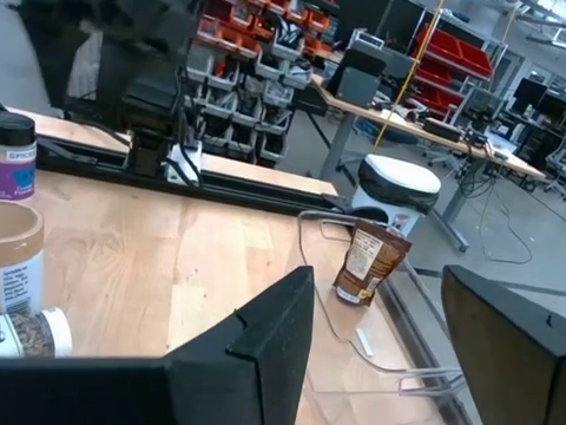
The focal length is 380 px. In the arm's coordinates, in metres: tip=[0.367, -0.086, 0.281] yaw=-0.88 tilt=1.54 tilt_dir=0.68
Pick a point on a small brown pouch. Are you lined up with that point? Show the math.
Small brown pouch: at (367, 266)
Spot straight below the gripper: below the image
Error right in the image: about 0.095 m
Error up in the image: about 0.351 m
Image right, in the arm's axes = (cos(yaw), sin(yaw)) = (cos(-0.88), sin(-0.88)) = (0.637, -0.771)
Image up, in the arm's axes = (-sin(yaw), cos(yaw)) = (0.771, 0.637)
Move = error right * image right + error up * image up = 0.095 * (0.637, -0.771) + 0.351 * (0.771, 0.637) = (0.331, 0.150) m
Goal = tip + move = (0.367, -0.086) + (0.331, 0.150) = (0.698, 0.064) m
Length of the move = sqrt(0.331^2 + 0.150^2) = 0.363 m
Lined up (within 0.02 m)? 0.363 >= 0.02, so no
